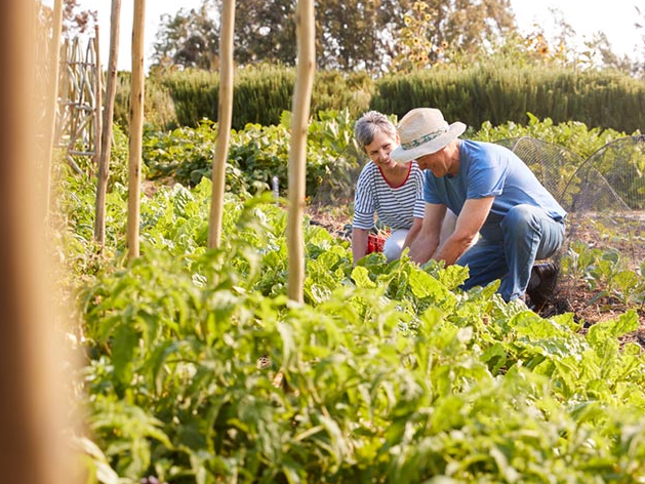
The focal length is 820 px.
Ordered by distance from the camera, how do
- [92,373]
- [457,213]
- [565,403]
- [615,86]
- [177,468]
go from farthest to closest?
[615,86] → [457,213] → [565,403] → [92,373] → [177,468]

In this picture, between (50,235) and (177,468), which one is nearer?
(177,468)

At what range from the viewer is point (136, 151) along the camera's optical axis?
7.88 feet

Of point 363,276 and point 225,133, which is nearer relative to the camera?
point 225,133

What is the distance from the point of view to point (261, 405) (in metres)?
1.28

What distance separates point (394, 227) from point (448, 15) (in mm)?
35385

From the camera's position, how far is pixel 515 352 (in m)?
2.64

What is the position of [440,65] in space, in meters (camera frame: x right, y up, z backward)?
(2.42, 3.63, -16.73)

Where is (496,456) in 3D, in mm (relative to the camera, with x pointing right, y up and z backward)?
(253, -312, -1189)

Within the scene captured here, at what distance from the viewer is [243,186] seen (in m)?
9.40

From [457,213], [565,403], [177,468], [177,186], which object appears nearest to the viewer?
[177,468]

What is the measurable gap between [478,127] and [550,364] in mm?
12089

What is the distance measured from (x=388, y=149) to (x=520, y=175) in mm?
736

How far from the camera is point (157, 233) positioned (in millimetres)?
3974

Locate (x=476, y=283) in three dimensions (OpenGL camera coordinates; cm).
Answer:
(87, -24, -463)

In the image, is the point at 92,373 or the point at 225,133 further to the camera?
the point at 225,133

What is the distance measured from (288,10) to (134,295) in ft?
127

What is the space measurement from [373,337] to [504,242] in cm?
310

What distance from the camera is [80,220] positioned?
4.21 metres

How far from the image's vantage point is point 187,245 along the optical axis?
12.4 ft

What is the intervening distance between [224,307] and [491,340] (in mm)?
1581

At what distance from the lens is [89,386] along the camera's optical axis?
140cm

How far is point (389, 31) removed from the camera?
3848 centimetres
